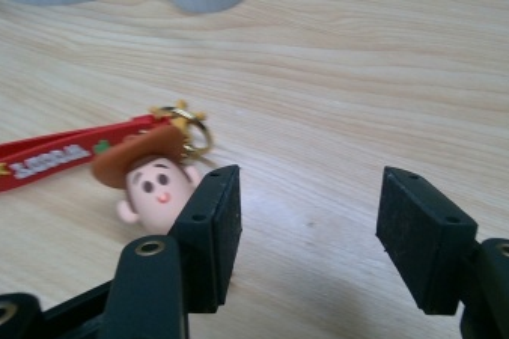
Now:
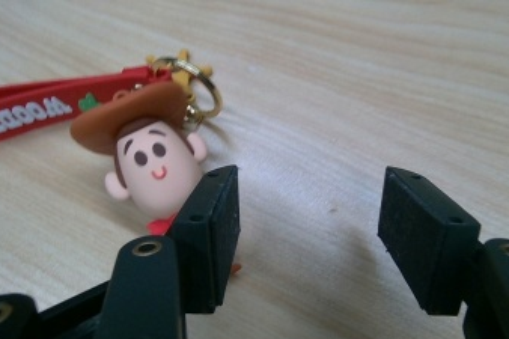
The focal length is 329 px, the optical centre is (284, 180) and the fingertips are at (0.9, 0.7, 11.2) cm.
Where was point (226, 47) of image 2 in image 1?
[216, 95]
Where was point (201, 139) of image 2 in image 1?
[196, 171]
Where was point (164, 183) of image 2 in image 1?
[168, 206]
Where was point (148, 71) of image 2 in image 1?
[152, 119]
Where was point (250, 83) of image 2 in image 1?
[237, 124]
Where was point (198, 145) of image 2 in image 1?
[194, 175]
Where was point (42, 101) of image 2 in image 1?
[63, 148]
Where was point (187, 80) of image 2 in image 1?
[184, 124]
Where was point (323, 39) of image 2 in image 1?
[298, 84]
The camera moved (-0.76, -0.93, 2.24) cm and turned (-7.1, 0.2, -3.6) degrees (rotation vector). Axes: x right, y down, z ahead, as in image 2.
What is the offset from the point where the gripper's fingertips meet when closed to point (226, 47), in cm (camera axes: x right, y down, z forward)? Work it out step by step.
Match in image 1: (216, 95)
Lens distortion: small
With the camera's turn undone = (216, 95) rotated by (7.1, -0.2, 3.6) degrees = (219, 45)
Disparity in x = 219 − 226 = -7 px, too small to triangulate
Depth by eye ≈ 16.0 cm
Right of the camera = (x − centre x) × depth / focal length = (226 − 284) × 16.0 / 329 = -2.8 cm
Down from the camera = (y − centre y) × depth / focal length = (47 − 180) × 16.0 / 329 = -6.5 cm
Offset = (right, down, depth) − fingertips = (-2.8, -6.5, 16.0) − (0.9, 0.7, 11.2) = (-3.7, -7.2, 4.8) cm
Would closing now pinch that exact spot? no
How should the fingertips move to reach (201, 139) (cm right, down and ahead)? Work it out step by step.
Match in image 1: (196, 171)
Lens distortion: small
With the camera's turn undone = (196, 171) rotated by (7.1, -0.2, 3.6) degrees = (196, 124)
Disparity in y = 124 − 139 = -15 px
Pixels from centre = 124 − 180 = -56 px
Depth = (focal length × move down − pixels from centre × move ahead) / disparity = (329 × (-0.93) − (-56) × 2.24) / (-15) = (-305.97 − (-125.44)) / (-15) = -180.53 / (-15) = 12.0 cm
Right of the camera = (x − centre x) × depth / focal length = (201 − 284) × 12.0 / 329 = -3.0 cm
Down from the camera = (y − centre y) × depth / focal length = (139 − 180) × 12.0 / 329 = -1.5 cm
Offset = (right, down, depth) − fingertips = (-3.0, -1.5, 12.0) − (0.9, 0.7, 11.2) = (-3.9, -2.2, 0.8) cm
Would closing now pinch that exact spot? no
